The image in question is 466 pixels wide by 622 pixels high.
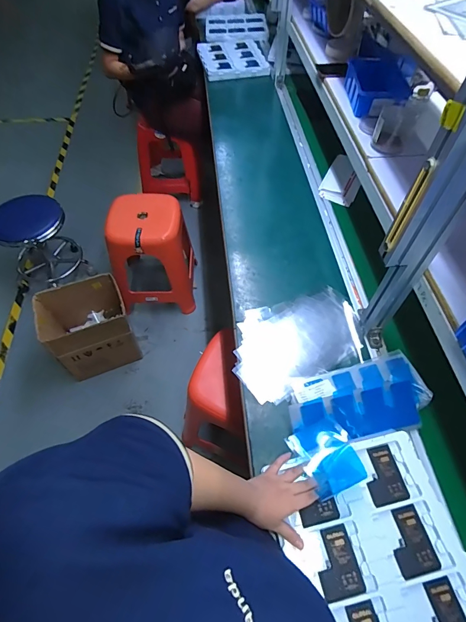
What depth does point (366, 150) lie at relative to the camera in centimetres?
81.0

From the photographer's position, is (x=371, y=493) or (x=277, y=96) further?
(x=277, y=96)

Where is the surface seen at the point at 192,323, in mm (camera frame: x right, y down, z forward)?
(-189, 57, 1598)

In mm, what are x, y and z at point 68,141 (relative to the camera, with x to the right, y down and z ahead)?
(-1136, -1168, 2365)

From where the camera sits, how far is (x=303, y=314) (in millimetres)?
833

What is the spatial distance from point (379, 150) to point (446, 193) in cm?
39.2

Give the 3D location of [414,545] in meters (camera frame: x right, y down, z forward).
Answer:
(0.292, 0.377, 0.550)

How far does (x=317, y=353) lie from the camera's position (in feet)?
2.548

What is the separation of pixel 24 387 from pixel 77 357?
0.725 ft

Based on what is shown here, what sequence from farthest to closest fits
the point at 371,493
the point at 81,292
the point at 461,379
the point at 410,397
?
the point at 81,292 → the point at 410,397 → the point at 371,493 → the point at 461,379

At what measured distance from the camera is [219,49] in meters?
1.549

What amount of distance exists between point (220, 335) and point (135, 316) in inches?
26.30

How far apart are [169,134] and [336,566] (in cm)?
177.8

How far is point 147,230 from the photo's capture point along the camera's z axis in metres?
1.339

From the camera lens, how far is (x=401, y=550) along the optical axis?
54.7 centimetres

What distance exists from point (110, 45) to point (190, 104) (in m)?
0.389

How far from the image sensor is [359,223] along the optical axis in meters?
1.004

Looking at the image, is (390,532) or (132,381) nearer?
(390,532)

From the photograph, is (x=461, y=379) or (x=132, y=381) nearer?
(x=461, y=379)

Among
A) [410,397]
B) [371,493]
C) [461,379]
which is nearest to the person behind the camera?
[461,379]

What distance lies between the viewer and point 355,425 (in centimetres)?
66.2

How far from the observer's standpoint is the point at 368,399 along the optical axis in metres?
0.665

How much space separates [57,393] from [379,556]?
121.6 cm
